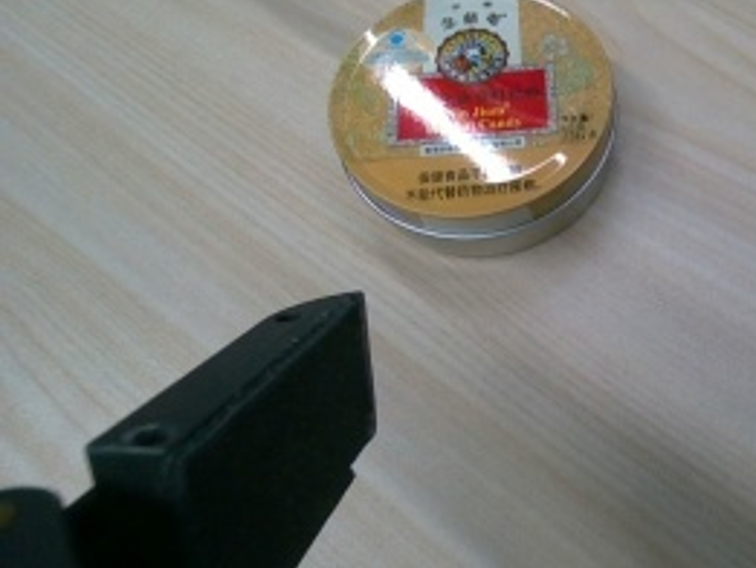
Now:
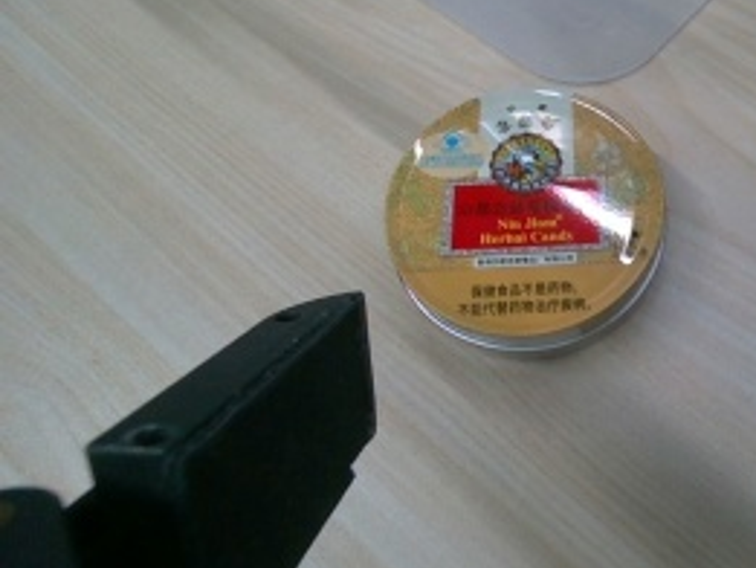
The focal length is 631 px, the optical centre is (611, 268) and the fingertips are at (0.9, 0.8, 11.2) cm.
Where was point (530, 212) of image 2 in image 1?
[477, 101]
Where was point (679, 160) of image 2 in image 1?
[630, 62]
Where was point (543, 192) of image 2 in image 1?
[489, 83]
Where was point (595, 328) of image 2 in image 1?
[548, 213]
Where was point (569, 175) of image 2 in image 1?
[515, 65]
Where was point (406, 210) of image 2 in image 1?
[351, 105]
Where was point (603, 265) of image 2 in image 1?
[553, 147]
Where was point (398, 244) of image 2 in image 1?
[343, 138]
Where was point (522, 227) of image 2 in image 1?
[470, 116]
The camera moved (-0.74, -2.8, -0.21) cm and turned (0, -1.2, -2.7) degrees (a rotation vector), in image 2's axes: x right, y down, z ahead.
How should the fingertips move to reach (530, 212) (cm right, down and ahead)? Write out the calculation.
In image 1: (477, 101)
Lens distortion: small
With the camera's turn undone = (477, 101) rotated by (0, 1.2, 2.7) degrees = (499, 96)
Disparity in y = 96 - 212 = -116 px
Pixels from centre = 96 - 268 = -172 px
Depth = (focal length × move down - pixels from centre × move ahead) / disparity = (631 × (-2.8) - (-172) × (-0.21)) / (-116) = (-1766.8 - 36.12) / (-116) = -1802.92 / (-116) = 15.5 cm
Right of the camera = (x - centre x) × depth / focal length = (530 - 611) × 15.5 / 631 = -2.0 cm
Down from the camera = (y - centre y) × depth / focal length = (212 - 268) × 15.5 / 631 = -1.4 cm
Offset = (right, down, depth) - fingertips = (-2.0, -1.4, 15.5) - (0.9, 0.8, 11.2) = (-2.9, -2.2, 4.3) cm
Between the fingers? no
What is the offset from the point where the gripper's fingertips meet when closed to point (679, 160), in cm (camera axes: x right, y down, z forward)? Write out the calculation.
In image 1: (630, 62)
Lens distortion: small
With the camera's turn undone = (630, 62) rotated by (0, 1.2, 2.7) degrees = (653, 63)
Disparity in y = 63 - 160 = -97 px
Pixels from centre = 63 - 268 = -205 px
Depth = (focal length × move down - pixels from centre × move ahead) / disparity = (631 × (-2.8) - (-205) × (-0.21)) / (-97) = (-1766.8 - 43.05) / (-97) = -1809.85 / (-97) = 18.7 cm
Right of the camera = (x - centre x) × depth / focal length = (679 - 611) × 18.7 / 631 = 2.0 cm
Down from the camera = (y - centre y) × depth / focal length = (160 - 268) × 18.7 / 631 = -3.2 cm
Offset = (right, down, depth) - fingertips = (2.0, -3.2, 18.7) - (0.9, 0.8, 11.2) = (1.1, -4.0, 7.5) cm
Between the fingers? no
